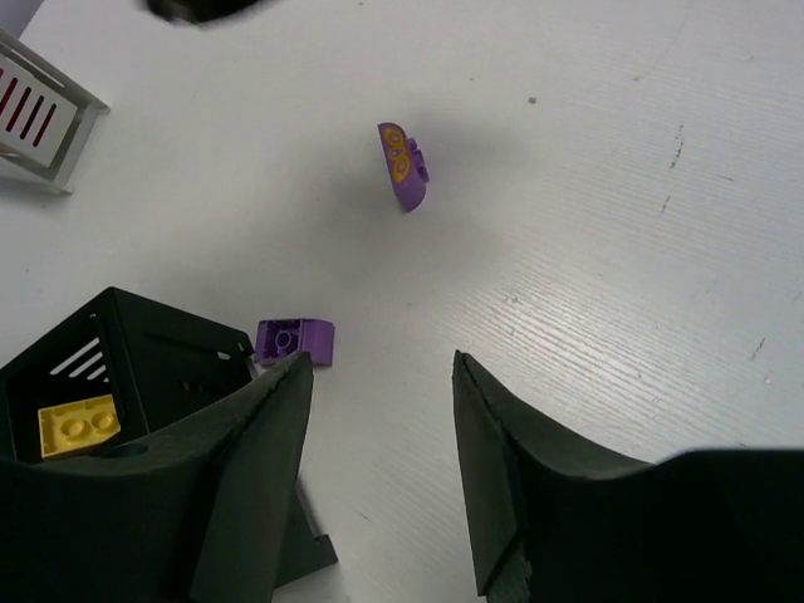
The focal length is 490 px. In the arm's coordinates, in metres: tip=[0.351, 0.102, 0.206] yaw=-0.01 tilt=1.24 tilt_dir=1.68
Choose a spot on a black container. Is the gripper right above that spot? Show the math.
Black container: at (152, 346)
Going straight down, the gripper lands at: (488, 424)
Error right in the image: about -0.177 m
Error up in the image: about 0.038 m
Image right, in the arm's axes = (cos(yaw), sin(yaw)) = (cos(-0.01), sin(-0.01)) = (1.000, -0.010)
Image up, in the arm's axes = (-sin(yaw), cos(yaw)) = (0.010, 1.000)
Move = error right * image right + error up * image up = -0.177 * (1.000, -0.010) + 0.038 * (0.010, 1.000) = (-0.177, 0.040) m
Target = tip + move = (0.351, 0.102) + (-0.177, 0.040) = (0.174, 0.142) m
Distance to move = sqrt((-0.177)^2 + 0.040^2) = 0.181 m
Lined up (within 0.02 m)? 0.181 >= 0.02, so no
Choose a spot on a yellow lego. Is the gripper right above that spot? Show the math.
Yellow lego: at (78, 425)
Going straight down, the gripper lands at: (488, 424)
Error right in the image: about -0.237 m
Error up in the image: about -0.005 m
Image right, in the arm's axes = (cos(yaw), sin(yaw)) = (cos(-0.01), sin(-0.01)) = (1.000, -0.010)
Image up, in the arm's axes = (-sin(yaw), cos(yaw)) = (0.010, 1.000)
Move = error right * image right + error up * image up = -0.237 * (1.000, -0.010) + (-0.005) * (0.010, 1.000) = (-0.237, -0.003) m
Target = tip + move = (0.351, 0.102) + (-0.237, -0.003) = (0.114, 0.099) m
Distance to move = sqrt((-0.237)^2 + (-0.003)^2) = 0.237 m
Lined up (within 0.02 m)? 0.237 >= 0.02, so no
